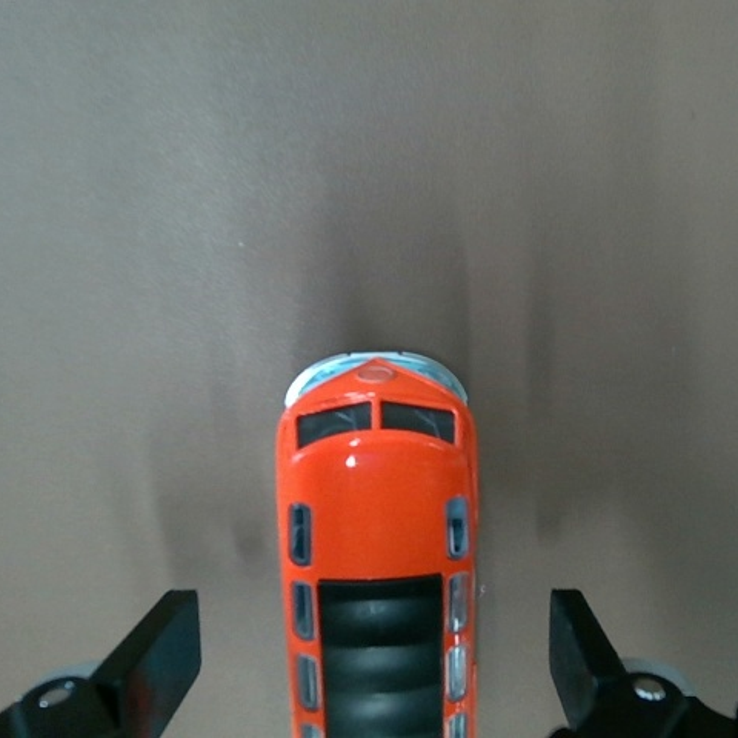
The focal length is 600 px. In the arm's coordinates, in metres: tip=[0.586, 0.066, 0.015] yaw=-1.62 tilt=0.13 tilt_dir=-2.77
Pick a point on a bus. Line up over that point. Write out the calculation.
Bus: pixel (380, 555)
Going straight down, the gripper lands at: (376, 601)
Error right in the image ~ 0.003 m
Error up in the image ~ 0.030 m
Image right, in the arm's axes = (cos(yaw), sin(yaw)) = (cos(-1.62), sin(-1.62)) = (-0.049, -0.999)
Image up, in the arm's axes = (-sin(yaw), cos(yaw)) = (0.999, -0.049)
Move = error right * image right + error up * image up = 0.003 * (-0.049, -0.999) + 0.030 * (0.999, -0.049) = (0.030, -0.004) m
New position = tip + move = (0.586, 0.066) + (0.030, -0.004) = (0.616, 0.062) m
Distance to move = sqrt(0.030**2 + (-0.004)**2) = 0.030 m
Lined up before the move (within 0.02 m)? 0.030 >= 0.02, so no
